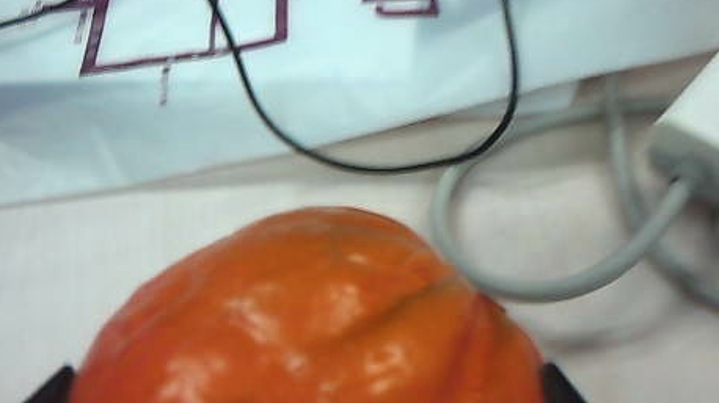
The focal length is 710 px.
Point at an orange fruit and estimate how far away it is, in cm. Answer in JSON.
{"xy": [313, 345], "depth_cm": 8.2}
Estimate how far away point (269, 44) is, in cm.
31.5
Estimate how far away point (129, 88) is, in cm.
31.3
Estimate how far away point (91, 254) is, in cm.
28.2
